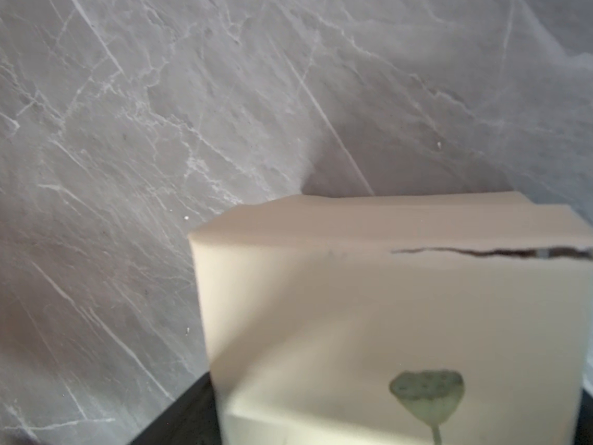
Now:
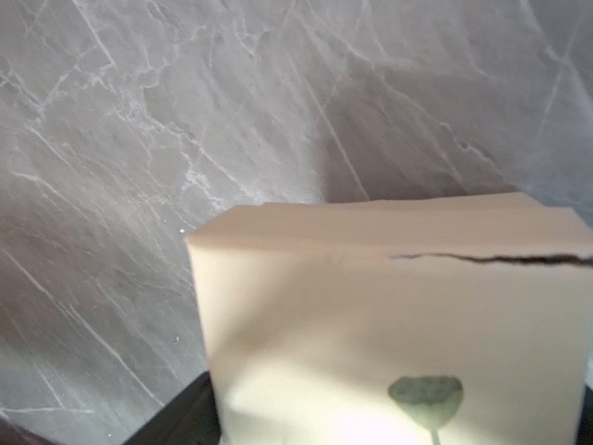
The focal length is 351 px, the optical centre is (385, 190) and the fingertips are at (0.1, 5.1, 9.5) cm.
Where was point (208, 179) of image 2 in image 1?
[207, 163]
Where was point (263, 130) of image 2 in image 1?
[252, 108]
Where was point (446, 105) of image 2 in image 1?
[412, 56]
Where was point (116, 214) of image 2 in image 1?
[127, 211]
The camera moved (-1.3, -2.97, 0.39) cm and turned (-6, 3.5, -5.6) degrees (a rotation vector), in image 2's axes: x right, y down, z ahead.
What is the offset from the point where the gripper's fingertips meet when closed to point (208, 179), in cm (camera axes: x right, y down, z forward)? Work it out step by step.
In image 1: (207, 163)
Lens distortion: small
With the camera's turn undone = (207, 163) rotated by (6, -3.5, 5.6) degrees = (181, 105)
Parallax in y = 105 − 179 = -74 px
Pixels from centre = 105 − 190 = -85 px
Depth = (focal length × move down − pixels from centre × move ahead) / parallax = (351 × (-2.97) − (-85) × 0.39) / (-74) = (-1042.47 − (-33.15)) / (-74) = -1009.32 / (-74) = 13.6 cm
Right of the camera = (x − centre x) × depth / focal length = (208 − 385) × 13.6 / 351 = -6.9 cm
Down from the camera = (y − centre y) × depth / focal length = (179 − 190) × 13.6 / 351 = -0.4 cm
Offset = (right, down, depth) − fingertips = (-6.9, -0.4, 13.6) − (0.1, 5.1, 9.5) = (-7.0, -5.5, 4.1) cm
Between the fingers? no
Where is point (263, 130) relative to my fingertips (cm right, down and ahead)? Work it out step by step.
In image 1: (252, 108)
Lens distortion: small
With the camera's turn undone = (252, 108) rotated by (6, -3.5, 5.6) degrees = (233, 51)
Parallax in y = 51 − 130 = -79 px
Pixels from centre = 51 − 190 = -139 px
Depth = (focal length × move down − pixels from centre × move ahead) / parallax = (351 × (-2.97) − (-139) × 0.39) / (-79) = (-1042.47 − (-54.21)) / (-79) = -988.26 / (-79) = 12.5 cm
Right of the camera = (x − centre x) × depth / focal length = (263 − 385) × 12.5 / 351 = -4.3 cm
Down from the camera = (y − centre y) × depth / focal length = (130 − 190) × 12.5 / 351 = -2.1 cm
Offset = (right, down, depth) − fingertips = (-4.3, -2.1, 12.5) − (0.1, 5.1, 9.5) = (-4.4, -7.2, 3.0) cm
Between the fingers? no
